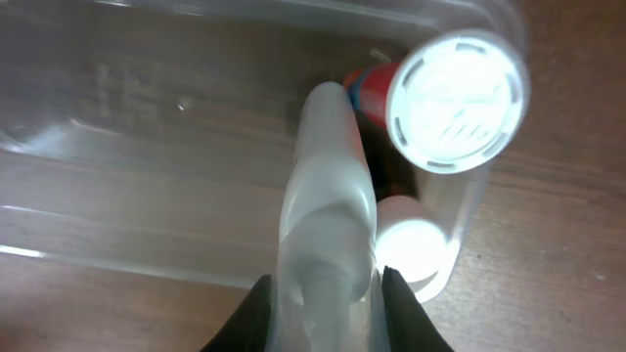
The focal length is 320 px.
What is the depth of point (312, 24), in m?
0.20
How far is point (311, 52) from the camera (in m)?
0.21
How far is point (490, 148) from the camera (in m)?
0.08
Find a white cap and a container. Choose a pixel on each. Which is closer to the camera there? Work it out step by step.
White cap: at (460, 91), depth ≈ 7.9 cm
Container: at (155, 88), depth ≈ 21.9 cm
Comparison: 7.9 < 21.9
Answer: white cap
